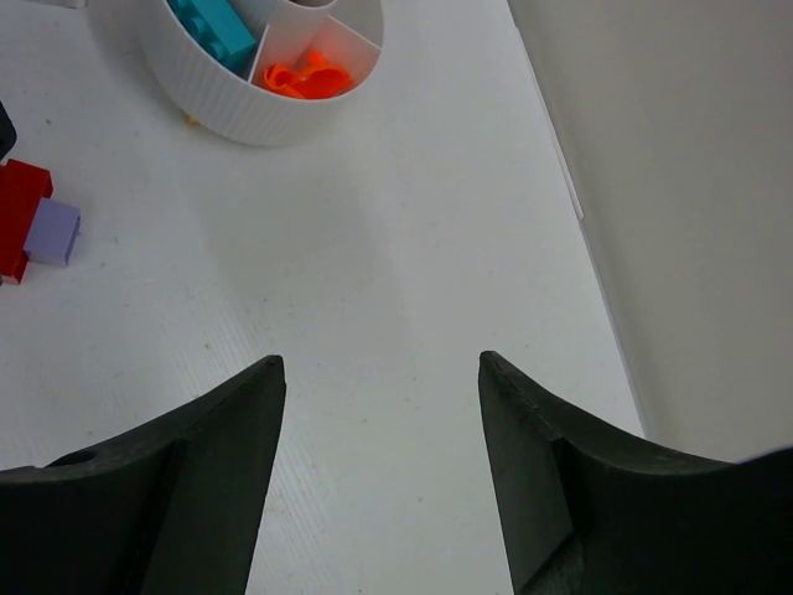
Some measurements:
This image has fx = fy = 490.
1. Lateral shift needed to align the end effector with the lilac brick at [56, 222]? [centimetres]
18.8 centimetres to the left
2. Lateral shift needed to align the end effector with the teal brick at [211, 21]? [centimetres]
9.9 centimetres to the left
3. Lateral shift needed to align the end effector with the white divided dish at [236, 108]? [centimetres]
9.4 centimetres to the left
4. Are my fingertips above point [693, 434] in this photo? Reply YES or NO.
YES
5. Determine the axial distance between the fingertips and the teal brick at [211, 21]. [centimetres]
21.4 centimetres
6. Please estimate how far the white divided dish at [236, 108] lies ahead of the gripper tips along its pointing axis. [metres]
0.202 metres
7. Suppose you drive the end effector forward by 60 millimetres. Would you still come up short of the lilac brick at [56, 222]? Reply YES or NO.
YES
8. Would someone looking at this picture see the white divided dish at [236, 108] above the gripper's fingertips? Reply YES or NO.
YES
